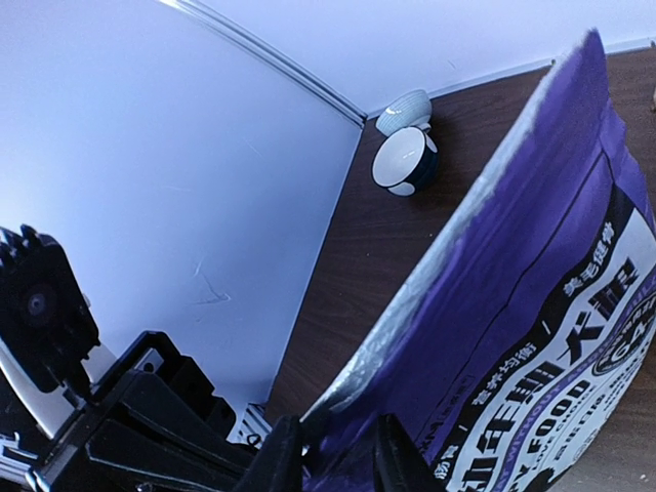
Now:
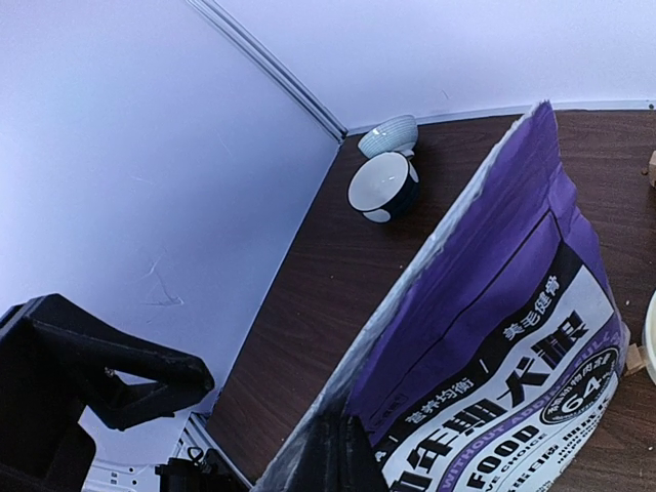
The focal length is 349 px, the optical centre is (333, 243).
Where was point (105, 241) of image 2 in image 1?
[148, 249]
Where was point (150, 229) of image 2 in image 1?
[190, 232]
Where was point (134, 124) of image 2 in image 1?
[161, 138]
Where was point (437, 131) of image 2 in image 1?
[449, 102]
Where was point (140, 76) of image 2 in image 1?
[160, 93]
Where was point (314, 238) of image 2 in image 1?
[347, 221]
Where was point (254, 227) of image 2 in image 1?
[290, 218]
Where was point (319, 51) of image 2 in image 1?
[325, 43]
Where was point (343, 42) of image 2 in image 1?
[346, 30]
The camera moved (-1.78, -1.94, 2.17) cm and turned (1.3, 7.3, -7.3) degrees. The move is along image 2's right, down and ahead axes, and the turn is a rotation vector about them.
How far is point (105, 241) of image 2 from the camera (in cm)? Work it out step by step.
In image 1: (148, 249)
Lens distortion: too large to triangulate
Depth ~ 51.0 cm
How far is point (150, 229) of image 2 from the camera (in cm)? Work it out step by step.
In image 1: (190, 232)
Lens distortion: too large to triangulate
Depth ~ 56.1 cm
